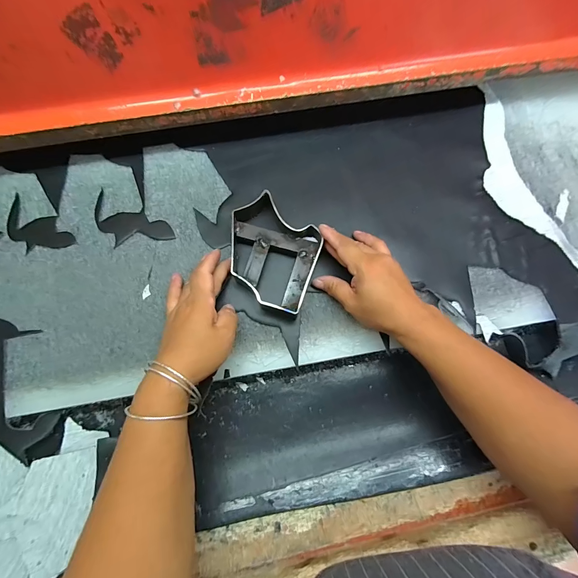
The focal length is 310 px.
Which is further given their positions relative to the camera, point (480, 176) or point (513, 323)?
point (480, 176)

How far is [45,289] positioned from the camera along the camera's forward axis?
37.5 centimetres

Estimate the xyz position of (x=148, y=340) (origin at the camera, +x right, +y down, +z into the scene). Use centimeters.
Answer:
(-16.6, 6.0, 36.6)

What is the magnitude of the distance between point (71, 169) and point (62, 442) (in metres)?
0.35

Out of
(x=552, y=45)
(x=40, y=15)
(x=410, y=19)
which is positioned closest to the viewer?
(x=40, y=15)

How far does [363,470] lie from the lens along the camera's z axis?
0.35 m

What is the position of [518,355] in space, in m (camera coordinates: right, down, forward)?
(0.288, 0.083, 0.395)

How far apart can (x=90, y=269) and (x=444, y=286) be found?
44.5 cm

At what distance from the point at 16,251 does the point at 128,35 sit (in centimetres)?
28.7

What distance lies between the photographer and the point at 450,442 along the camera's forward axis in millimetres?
361

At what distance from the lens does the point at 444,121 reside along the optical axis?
456mm

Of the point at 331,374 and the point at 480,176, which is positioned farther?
the point at 480,176

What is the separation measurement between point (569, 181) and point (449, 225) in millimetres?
193

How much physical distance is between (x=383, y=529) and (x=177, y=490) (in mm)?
221

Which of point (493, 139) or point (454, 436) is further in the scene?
point (493, 139)

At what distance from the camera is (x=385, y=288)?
1.075 feet

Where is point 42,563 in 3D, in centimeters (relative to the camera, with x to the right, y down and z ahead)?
(-24.3, 26.9, 31.0)

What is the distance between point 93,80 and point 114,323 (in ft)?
0.89

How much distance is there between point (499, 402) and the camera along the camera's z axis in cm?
29.7

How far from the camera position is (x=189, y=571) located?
262 millimetres

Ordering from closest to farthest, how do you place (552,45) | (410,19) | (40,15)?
(40,15)
(410,19)
(552,45)

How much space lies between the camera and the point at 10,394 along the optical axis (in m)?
0.34

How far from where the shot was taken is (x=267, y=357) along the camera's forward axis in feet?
1.19
